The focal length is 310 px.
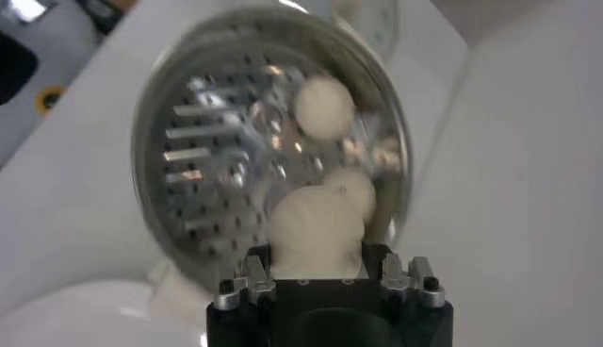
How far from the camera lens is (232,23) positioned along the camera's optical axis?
0.300 meters

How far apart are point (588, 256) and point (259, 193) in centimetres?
41.5

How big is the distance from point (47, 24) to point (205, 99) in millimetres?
798

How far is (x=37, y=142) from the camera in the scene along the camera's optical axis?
390 millimetres

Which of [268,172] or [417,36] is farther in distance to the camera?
[417,36]

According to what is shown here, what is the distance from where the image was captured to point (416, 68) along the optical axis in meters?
0.681

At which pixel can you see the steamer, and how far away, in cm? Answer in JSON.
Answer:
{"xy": [164, 190], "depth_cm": 31.9}

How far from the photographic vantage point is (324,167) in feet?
1.316

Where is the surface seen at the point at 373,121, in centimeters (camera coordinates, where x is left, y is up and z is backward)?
(-9.1, 7.6, -40.7)

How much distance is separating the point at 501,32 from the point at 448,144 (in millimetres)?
313

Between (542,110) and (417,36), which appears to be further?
(417,36)

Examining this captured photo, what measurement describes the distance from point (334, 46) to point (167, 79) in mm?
187

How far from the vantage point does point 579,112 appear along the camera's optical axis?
19.00 inches

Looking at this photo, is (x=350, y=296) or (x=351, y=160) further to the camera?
(x=351, y=160)

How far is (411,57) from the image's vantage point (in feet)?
2.220

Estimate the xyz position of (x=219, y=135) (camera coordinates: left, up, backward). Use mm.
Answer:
(95, 49, -347)

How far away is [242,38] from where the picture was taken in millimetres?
345

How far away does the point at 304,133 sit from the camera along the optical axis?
1.280ft
